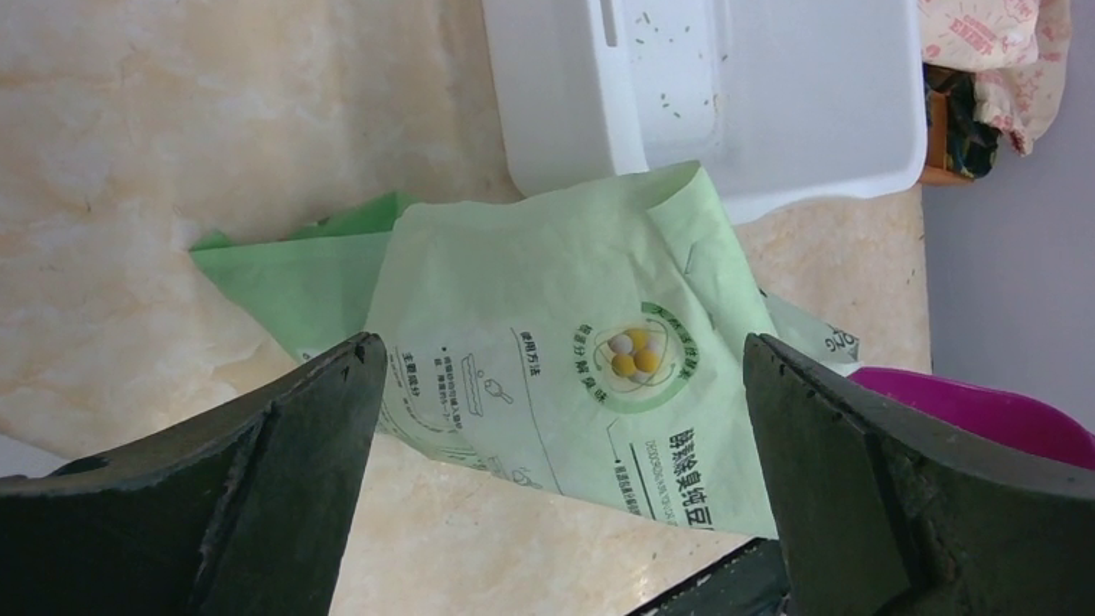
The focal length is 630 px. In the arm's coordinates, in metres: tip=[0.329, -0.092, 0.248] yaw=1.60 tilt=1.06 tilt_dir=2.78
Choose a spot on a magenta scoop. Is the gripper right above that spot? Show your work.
Magenta scoop: at (1013, 420)
Going straight down, the gripper lands at: (397, 336)
Gap right in the image ≈ 0.245 m
Gap up in the image ≈ -0.039 m
Image right, in the arm's axes = (cos(yaw), sin(yaw)) = (cos(1.60), sin(1.60)) = (-0.029, 1.000)
Image up, in the arm's axes = (-sin(yaw), cos(yaw)) = (-1.000, -0.029)
Move = gap right × image right + gap up × image up = 0.245 × (-0.029, 1.000) + (-0.039) × (-1.000, -0.029) = (0.032, 0.246) m
Target = tip + move = (0.329, -0.092) + (0.032, 0.246) = (0.361, 0.154) m
Length of the move = √(0.032² + 0.246²) = 0.248 m
Lined up (within 0.02 m)? 0.248 ≥ 0.02, so no
